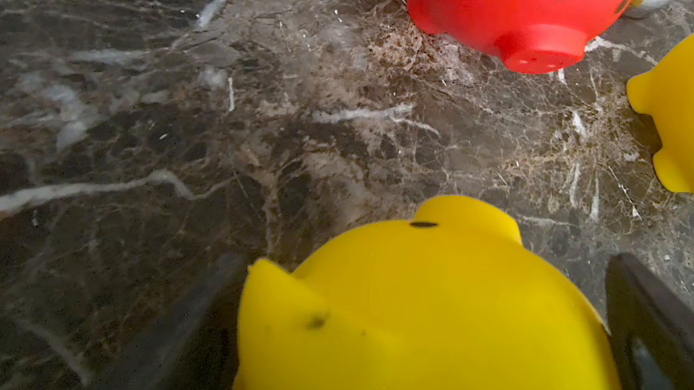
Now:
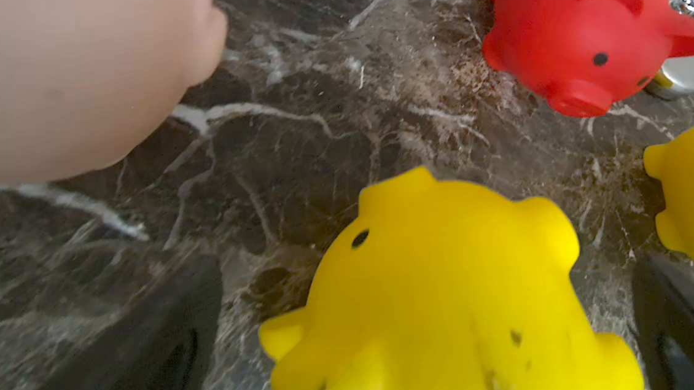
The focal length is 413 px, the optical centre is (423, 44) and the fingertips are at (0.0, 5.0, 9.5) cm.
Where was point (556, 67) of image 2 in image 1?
[505, 13]
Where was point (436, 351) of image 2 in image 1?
out of view
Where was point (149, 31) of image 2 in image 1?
out of view
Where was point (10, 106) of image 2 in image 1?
out of view
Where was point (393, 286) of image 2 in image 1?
out of view
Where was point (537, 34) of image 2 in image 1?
out of view
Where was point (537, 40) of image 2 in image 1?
out of view
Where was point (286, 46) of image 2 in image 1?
[87, 79]
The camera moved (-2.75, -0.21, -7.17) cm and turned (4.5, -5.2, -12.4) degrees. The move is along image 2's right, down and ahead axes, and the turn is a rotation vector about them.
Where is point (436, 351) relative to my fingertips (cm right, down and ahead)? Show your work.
In image 1: out of view, so can't triangulate
Estimated depth ~ 11.9 cm
Right of the camera ~ 0.4 cm
Down from the camera ~ 8.3 cm
From the fingertips = (right, down, depth) - fingertips = (0.4, 8.3, 11.9) - (0.0, 5.0, 9.5) = (0.4, 3.3, 2.4) cm
Between the fingers? no
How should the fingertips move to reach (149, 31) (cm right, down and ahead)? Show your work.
In image 1: out of view, so can't triangulate
Estimated depth ~ 11.1 cm
Right of the camera = (x - centre x) * depth / focal length = (149 - 423) * 11.1 / 413 = -7.4 cm
Down from the camera = (y - centre y) * depth / focal length = (31 - 44) * 11.1 / 413 = -0.3 cm
From the fingertips = (right, down, depth) - fingertips = (-7.4, -0.3, 11.1) - (0.0, 5.0, 9.5) = (-7.4, -5.3, 1.6) cm
Between the fingers? no
